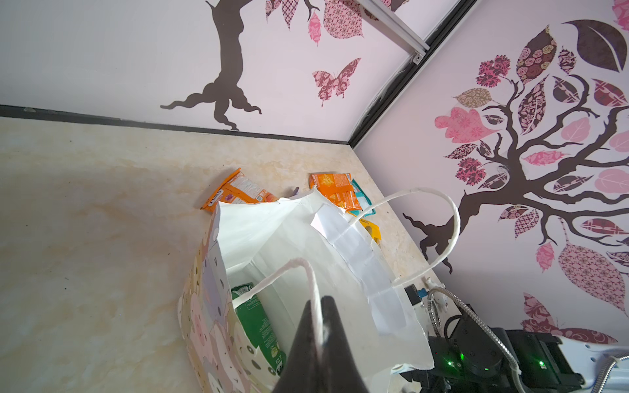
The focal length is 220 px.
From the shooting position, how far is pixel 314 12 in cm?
52.7

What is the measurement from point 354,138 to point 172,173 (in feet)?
2.507

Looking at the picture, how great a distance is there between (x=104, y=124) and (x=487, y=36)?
102.8cm

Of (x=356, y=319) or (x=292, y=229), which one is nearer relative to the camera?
(x=356, y=319)

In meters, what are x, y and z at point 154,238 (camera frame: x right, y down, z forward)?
(-0.277, 0.081, 0.370)

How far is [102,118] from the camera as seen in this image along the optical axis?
45.1 centimetres

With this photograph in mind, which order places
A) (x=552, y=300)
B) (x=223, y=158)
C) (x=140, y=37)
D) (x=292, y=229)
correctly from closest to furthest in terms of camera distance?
(x=292, y=229)
(x=140, y=37)
(x=223, y=158)
(x=552, y=300)

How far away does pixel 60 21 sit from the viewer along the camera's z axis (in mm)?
341

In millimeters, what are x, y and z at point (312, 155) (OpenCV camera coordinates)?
(-22, -105, 772)

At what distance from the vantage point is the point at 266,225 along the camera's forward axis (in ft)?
0.892

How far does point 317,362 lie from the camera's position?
2.57 inches

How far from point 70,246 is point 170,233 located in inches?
4.63

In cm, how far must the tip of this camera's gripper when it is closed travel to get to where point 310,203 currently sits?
17.6

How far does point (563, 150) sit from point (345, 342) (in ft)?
2.721

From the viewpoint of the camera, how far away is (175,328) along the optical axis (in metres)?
0.320

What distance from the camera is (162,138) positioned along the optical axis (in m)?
0.489

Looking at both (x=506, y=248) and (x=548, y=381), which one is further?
(x=506, y=248)

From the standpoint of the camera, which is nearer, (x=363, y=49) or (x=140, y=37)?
(x=140, y=37)

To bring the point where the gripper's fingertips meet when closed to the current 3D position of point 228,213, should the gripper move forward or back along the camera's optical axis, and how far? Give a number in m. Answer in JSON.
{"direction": "forward", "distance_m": 0.111}

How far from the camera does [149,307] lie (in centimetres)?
31.9

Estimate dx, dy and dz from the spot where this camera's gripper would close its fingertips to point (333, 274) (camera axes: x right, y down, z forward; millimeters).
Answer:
(20, 53, 187)

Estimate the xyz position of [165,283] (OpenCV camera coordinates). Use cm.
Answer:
(-23.9, 14.1, 34.4)

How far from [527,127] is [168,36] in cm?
91.5

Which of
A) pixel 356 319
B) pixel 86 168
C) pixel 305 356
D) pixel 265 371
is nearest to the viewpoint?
pixel 305 356

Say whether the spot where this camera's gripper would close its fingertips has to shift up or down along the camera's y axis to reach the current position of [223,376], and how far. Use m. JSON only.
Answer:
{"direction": "down", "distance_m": 0.098}

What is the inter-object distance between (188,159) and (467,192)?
837 millimetres

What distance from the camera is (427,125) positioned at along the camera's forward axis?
0.811 meters
